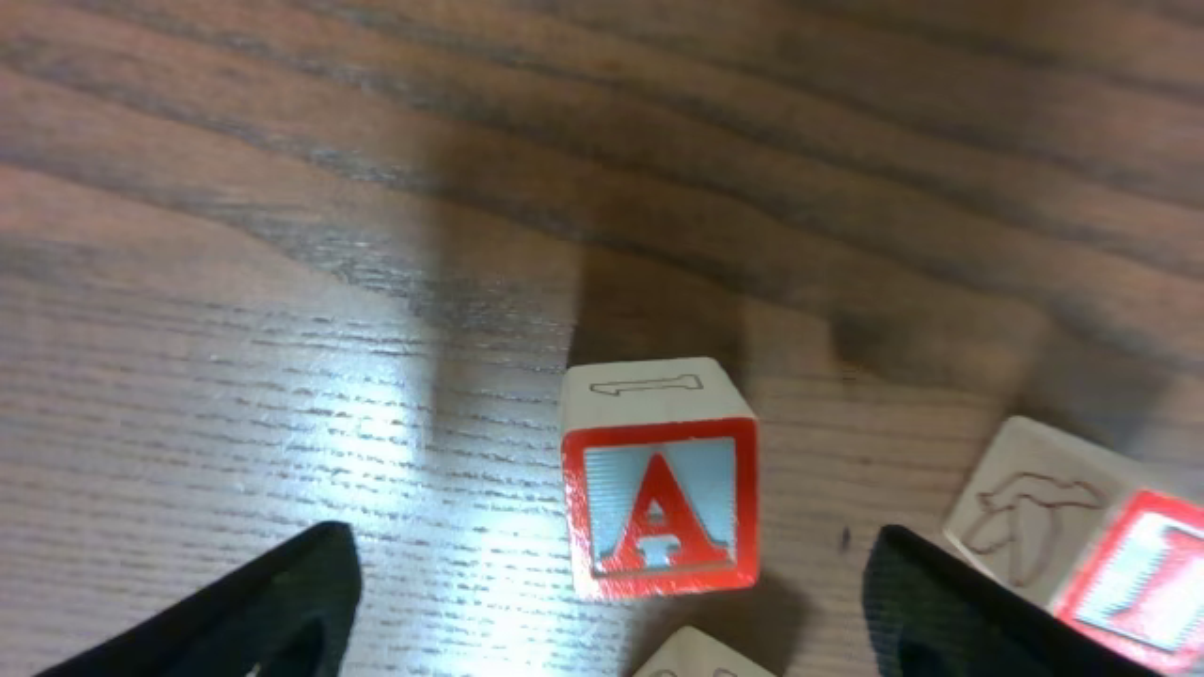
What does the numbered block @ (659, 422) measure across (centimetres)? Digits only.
2.8
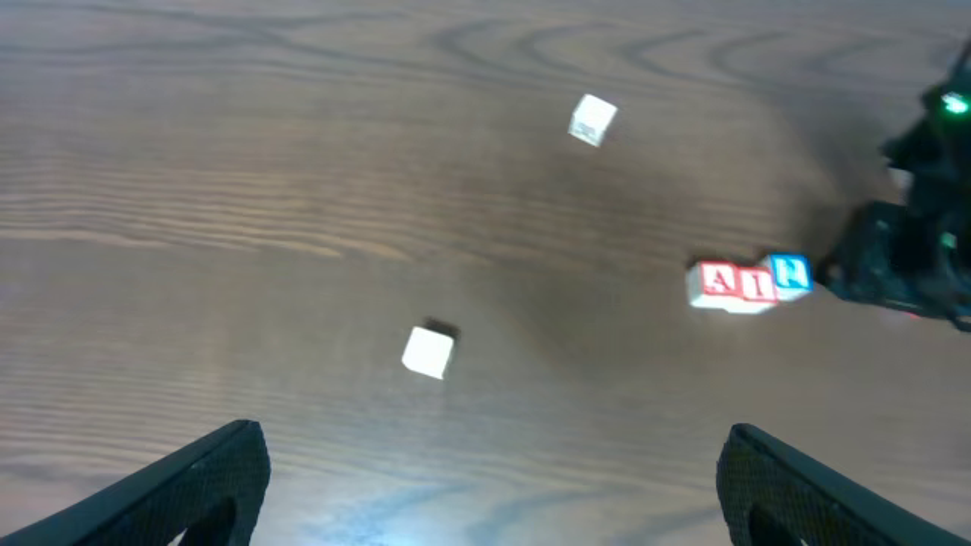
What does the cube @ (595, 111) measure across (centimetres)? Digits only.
3.5
